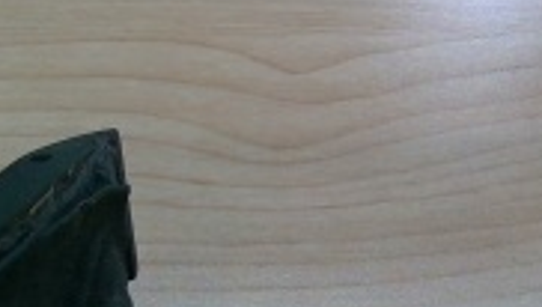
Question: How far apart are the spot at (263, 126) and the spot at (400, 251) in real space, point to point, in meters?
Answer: 0.047 meters

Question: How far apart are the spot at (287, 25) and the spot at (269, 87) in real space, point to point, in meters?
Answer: 0.026 meters

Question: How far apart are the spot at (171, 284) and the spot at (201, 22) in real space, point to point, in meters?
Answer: 0.082 meters

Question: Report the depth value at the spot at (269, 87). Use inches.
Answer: 6.7 inches

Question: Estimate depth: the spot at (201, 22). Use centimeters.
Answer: 18.7 centimeters

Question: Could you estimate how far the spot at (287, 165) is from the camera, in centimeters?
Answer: 15.3 centimeters

